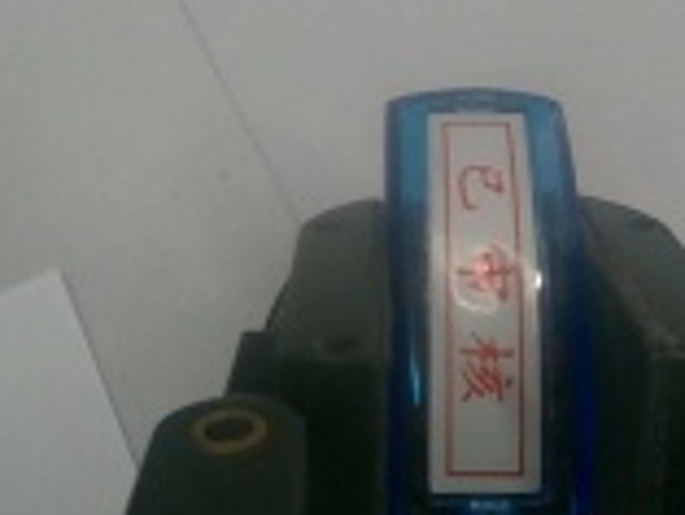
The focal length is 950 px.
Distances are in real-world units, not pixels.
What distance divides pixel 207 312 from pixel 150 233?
0.060ft

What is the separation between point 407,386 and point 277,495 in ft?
0.10

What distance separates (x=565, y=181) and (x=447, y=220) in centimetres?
1.4

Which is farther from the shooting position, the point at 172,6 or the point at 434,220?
the point at 172,6

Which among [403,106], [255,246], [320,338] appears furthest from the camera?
[255,246]

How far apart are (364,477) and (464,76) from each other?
4.50 inches

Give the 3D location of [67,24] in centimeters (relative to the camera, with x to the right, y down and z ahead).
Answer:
(-5.3, -4.5, 18.5)

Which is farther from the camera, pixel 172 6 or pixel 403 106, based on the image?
pixel 172 6

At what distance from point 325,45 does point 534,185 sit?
9.4 centimetres

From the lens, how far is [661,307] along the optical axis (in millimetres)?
81

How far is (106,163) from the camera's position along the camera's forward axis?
0.17 metres

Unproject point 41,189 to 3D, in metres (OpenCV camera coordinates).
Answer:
(-0.054, -0.012, 0.172)

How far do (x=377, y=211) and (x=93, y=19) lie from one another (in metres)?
0.10

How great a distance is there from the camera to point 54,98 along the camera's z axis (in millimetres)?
179

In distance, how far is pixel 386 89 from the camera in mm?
177

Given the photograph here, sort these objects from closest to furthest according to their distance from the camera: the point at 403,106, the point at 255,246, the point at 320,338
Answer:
the point at 320,338 < the point at 403,106 < the point at 255,246

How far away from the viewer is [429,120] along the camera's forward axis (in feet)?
0.34

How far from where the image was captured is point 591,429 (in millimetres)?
90

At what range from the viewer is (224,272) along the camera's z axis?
0.17 m

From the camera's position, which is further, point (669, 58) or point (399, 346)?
point (669, 58)

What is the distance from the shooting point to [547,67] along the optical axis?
0.582 feet

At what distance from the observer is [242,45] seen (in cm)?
18.1

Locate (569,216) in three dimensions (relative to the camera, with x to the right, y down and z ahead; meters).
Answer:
(0.023, -0.004, 0.095)
